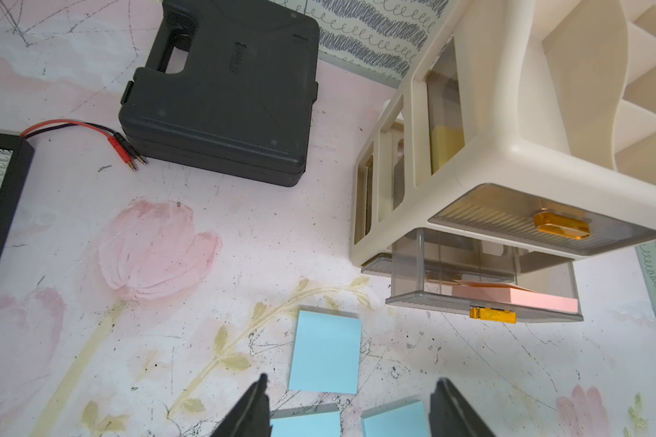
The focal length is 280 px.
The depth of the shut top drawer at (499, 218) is 21.3 centimeters.
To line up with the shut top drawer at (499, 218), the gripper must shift right.
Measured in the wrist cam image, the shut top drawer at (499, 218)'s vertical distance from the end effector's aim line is 0.3 centimeters up.
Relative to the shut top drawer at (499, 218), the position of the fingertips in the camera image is lower.
